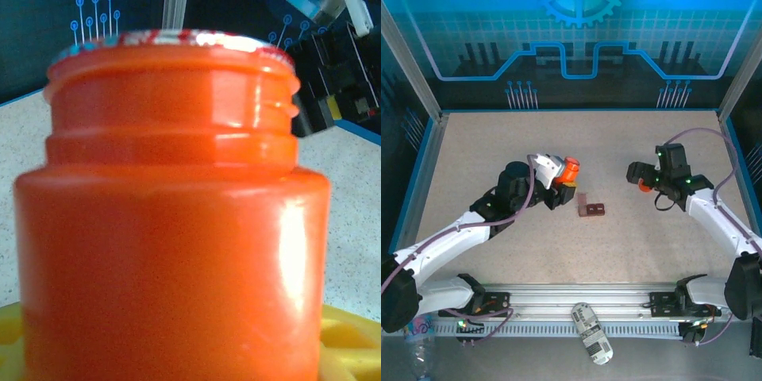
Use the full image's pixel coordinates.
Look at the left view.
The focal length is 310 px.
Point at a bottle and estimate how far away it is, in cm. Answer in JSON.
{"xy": [173, 237], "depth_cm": 4.3}
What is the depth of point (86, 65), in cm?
4.6
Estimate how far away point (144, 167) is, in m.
0.046
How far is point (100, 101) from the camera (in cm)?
4.7
